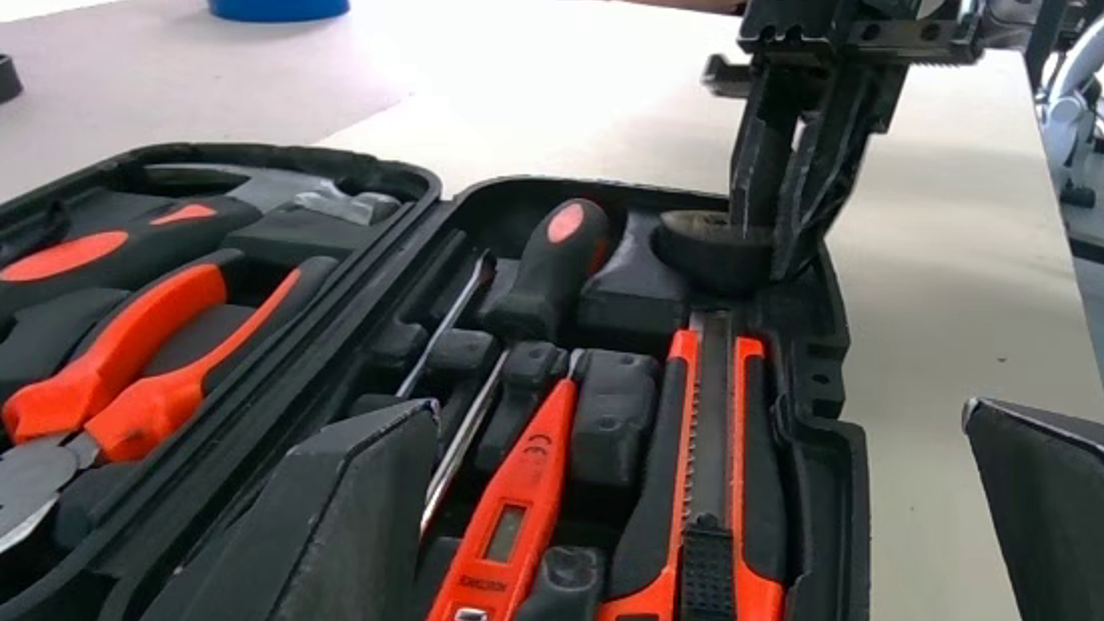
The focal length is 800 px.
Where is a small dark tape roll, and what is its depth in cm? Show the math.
Location: (714, 247)
Edges: (653, 232), (769, 271)
Apparent span = √((769 − 653)² + (271 − 232)²) = 122 px
Real span ≈ 4.4 cm
Distance = focal length × real span ÷ apparent span = 800 × 4.4 ÷ 122 = 28.9 cm
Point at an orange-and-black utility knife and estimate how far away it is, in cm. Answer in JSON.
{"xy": [702, 545], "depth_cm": 17.2}
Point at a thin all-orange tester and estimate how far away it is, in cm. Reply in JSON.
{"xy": [491, 557], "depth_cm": 16.6}
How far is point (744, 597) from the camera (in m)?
0.16
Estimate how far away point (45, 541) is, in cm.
16.3
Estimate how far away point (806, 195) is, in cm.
26.2
